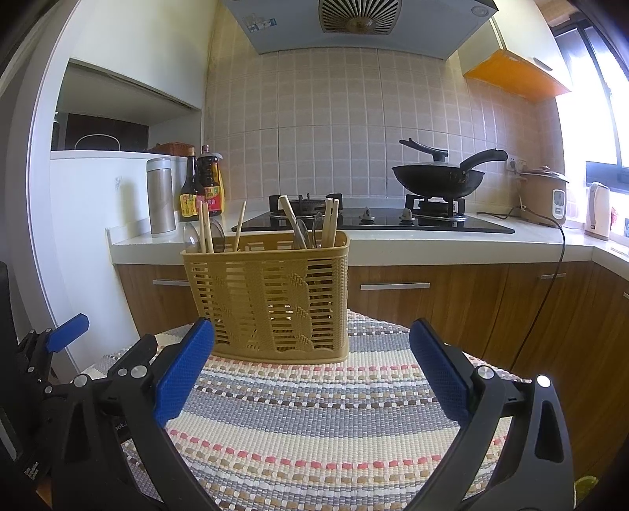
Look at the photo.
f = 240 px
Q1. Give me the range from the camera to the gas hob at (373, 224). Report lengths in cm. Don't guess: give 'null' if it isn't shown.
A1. 52.3

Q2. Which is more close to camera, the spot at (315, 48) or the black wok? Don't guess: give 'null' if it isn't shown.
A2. black wok

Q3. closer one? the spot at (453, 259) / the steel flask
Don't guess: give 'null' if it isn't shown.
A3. spot at (453, 259)

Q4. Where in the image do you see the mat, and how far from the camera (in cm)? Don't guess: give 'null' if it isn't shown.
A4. (314, 412), 20.1 centimeters

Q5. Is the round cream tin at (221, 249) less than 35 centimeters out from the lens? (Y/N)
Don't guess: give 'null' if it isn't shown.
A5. null

